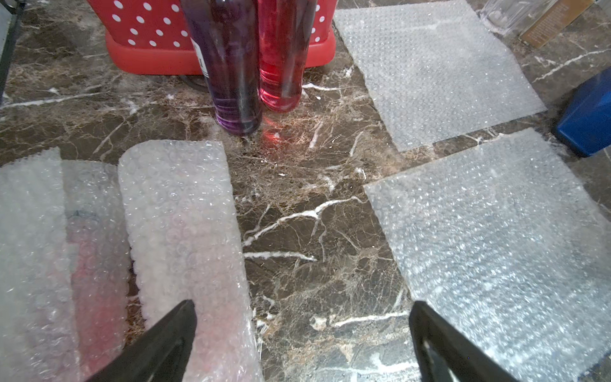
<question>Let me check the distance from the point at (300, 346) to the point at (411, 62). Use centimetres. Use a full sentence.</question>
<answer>The actual distance between the point at (300, 346) and the point at (411, 62) is close to 40.4 cm.</answer>
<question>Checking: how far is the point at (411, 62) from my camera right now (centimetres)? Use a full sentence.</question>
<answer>The distance between the lens and the point at (411, 62) is 34.6 cm.</answer>
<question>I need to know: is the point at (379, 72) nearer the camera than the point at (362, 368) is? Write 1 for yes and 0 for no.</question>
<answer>0</answer>
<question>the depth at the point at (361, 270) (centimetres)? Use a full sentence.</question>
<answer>The distance between the lens and the point at (361, 270) is 23.1 cm.</answer>
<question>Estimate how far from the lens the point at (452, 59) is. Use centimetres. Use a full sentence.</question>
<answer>From where the picture was taken, the point at (452, 59) is about 36.2 cm away.</answer>
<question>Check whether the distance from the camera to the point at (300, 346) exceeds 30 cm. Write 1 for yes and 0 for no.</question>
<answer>0</answer>
